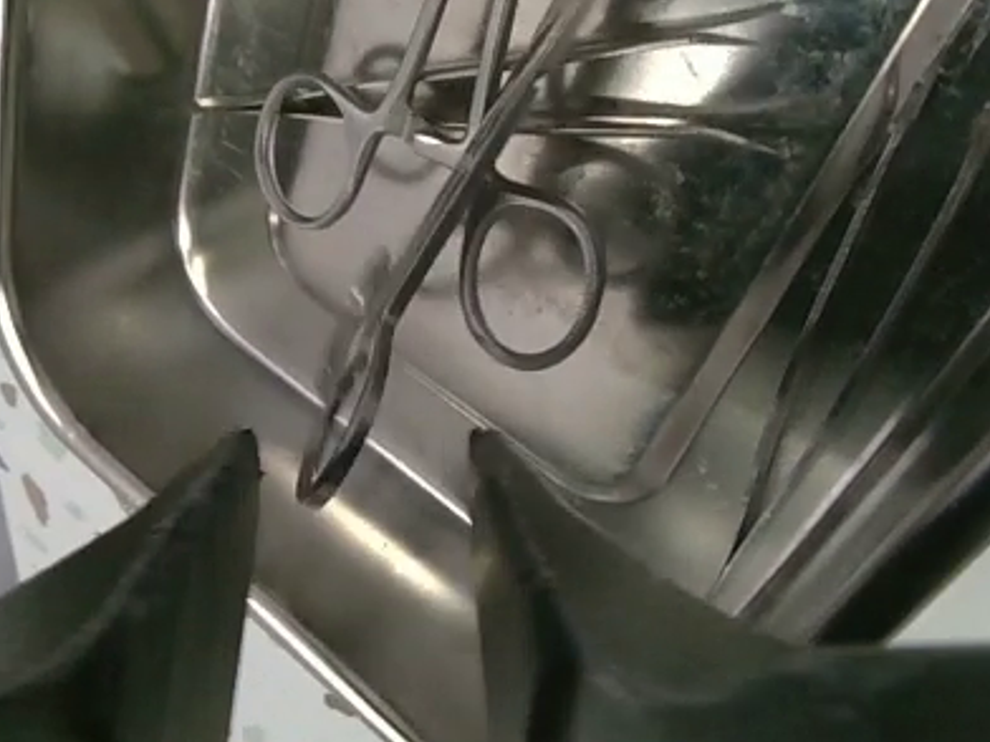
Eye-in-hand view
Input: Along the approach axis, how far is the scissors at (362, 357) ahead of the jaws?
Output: ~46mm
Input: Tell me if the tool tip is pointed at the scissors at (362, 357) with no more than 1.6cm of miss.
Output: no
